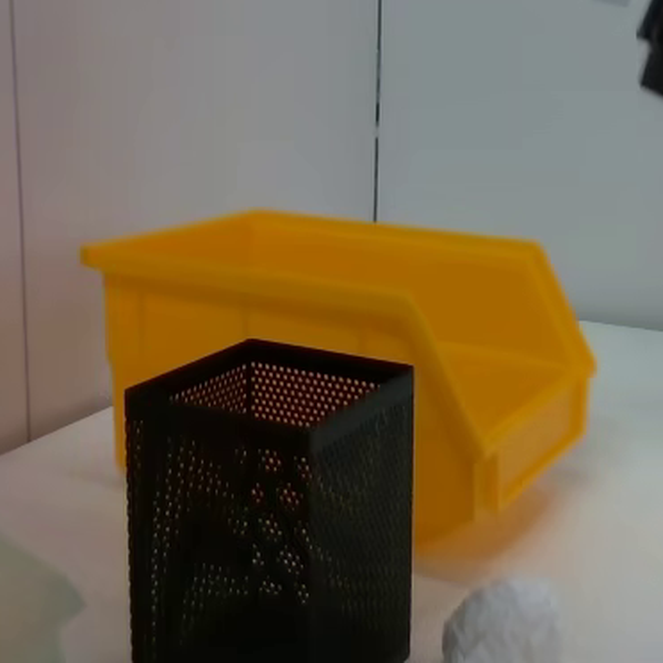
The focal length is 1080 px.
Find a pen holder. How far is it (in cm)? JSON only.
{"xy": [271, 450], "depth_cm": 32.1}
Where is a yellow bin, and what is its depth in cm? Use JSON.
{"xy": [466, 307], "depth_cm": 56.2}
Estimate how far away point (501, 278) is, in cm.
55.0
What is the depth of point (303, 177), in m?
0.829
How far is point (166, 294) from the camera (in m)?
0.499
